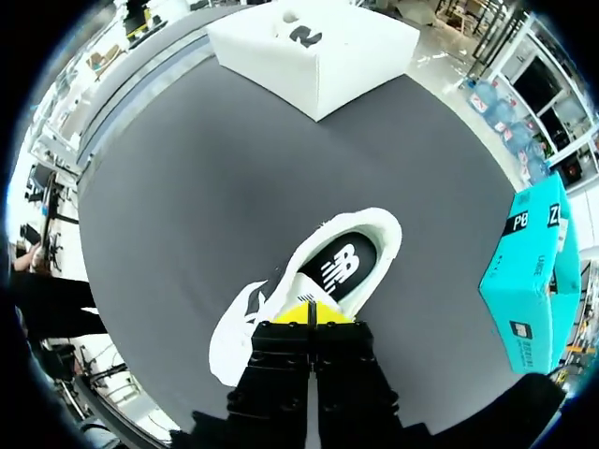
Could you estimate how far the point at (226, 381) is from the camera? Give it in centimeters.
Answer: Around 18.2 cm
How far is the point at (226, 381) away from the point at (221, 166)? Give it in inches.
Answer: Around 12.7 in
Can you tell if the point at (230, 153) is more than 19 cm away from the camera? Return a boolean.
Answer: True
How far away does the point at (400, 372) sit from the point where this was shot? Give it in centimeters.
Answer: Around 22.8 cm
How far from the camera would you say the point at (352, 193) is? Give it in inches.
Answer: Around 10.9 in
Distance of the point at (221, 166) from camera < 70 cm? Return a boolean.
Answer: True
